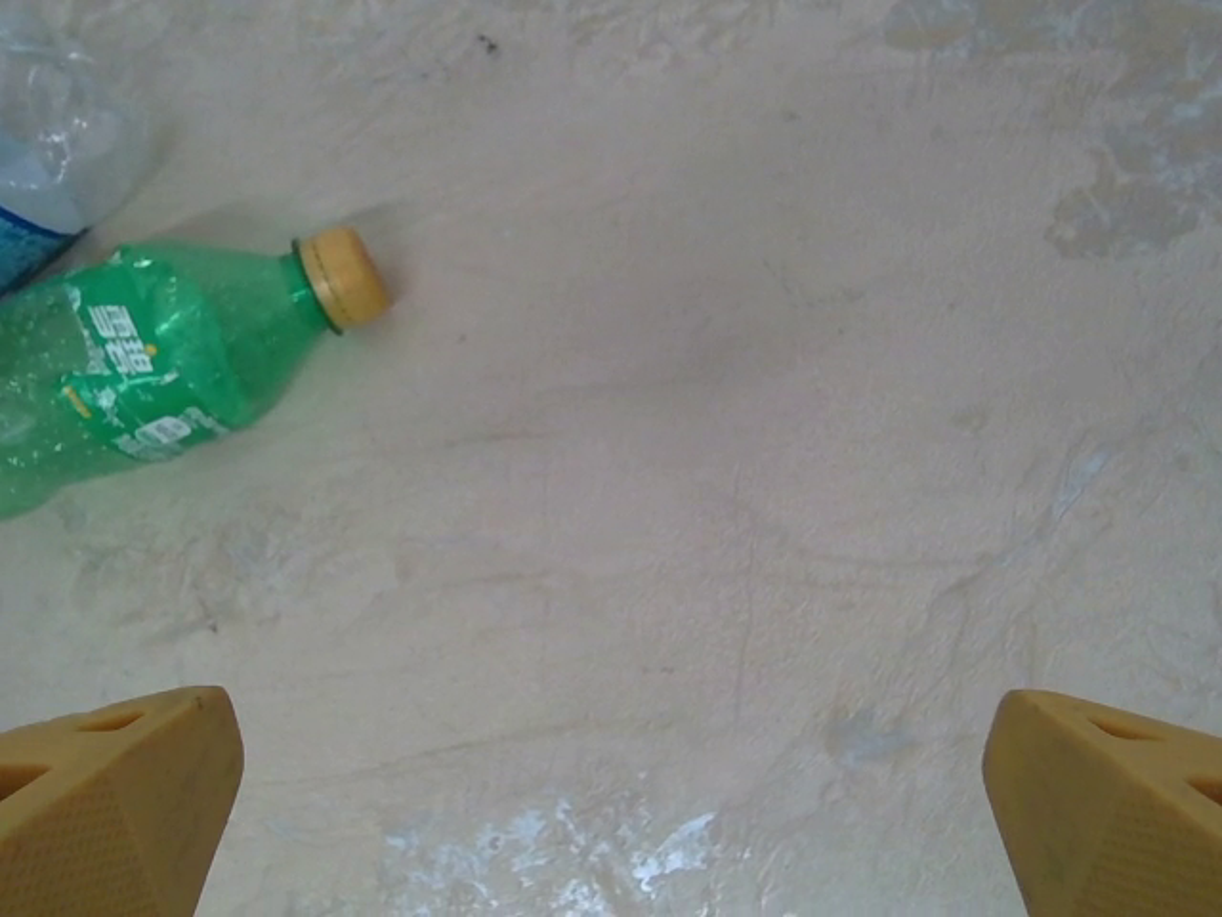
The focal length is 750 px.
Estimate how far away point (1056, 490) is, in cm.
20.5
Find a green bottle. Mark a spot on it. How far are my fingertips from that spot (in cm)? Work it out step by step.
Where the fingertips would meet: at (611, 725), depth ≈ 9.4 cm
Green bottle: at (134, 373), depth ≈ 21.0 cm
Forward = object depth - fingertip depth = 21.0 - 9.4 = 11.6 cm
Right of the fingertips ≈ -13.3 cm
Down from the fingertips ≈ -5.6 cm
Total distance = √(forward² + right² + down²) = √(11.6² + (-13.3)² + (-5.6)²) = 18.5 cm
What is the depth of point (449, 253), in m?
0.253
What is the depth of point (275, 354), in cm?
23.5
